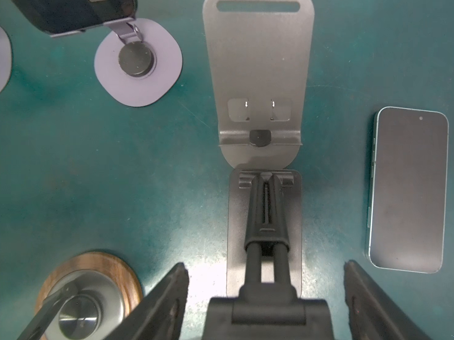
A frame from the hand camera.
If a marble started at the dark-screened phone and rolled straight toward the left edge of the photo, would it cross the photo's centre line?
yes
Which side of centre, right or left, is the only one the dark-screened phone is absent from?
left
